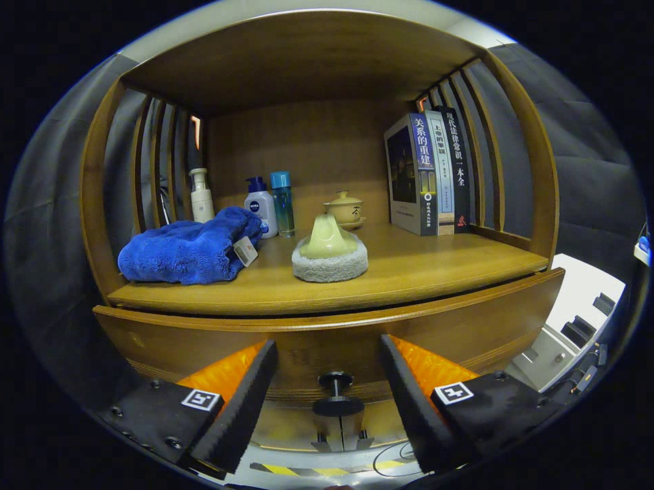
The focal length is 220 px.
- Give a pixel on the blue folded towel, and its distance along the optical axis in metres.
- (190,248), 0.198 meters
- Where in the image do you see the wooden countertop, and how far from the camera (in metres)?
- (428,269), 0.207 meters
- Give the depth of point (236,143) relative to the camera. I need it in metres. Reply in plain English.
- 0.456 meters or so.
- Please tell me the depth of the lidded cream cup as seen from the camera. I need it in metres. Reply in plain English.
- Its depth is about 0.423 meters.
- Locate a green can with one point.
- I don't see any green can in this image.
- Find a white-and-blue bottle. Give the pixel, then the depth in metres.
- (260,207), 0.419 meters
